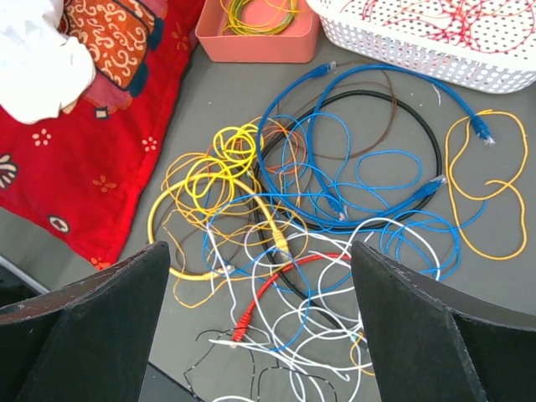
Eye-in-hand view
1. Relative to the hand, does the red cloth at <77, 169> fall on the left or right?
Left
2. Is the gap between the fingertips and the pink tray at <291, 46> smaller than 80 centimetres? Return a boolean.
True
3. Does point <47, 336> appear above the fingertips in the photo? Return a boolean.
False
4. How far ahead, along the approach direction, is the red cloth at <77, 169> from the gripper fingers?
10.0 inches
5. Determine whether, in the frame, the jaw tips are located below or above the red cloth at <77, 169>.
Below
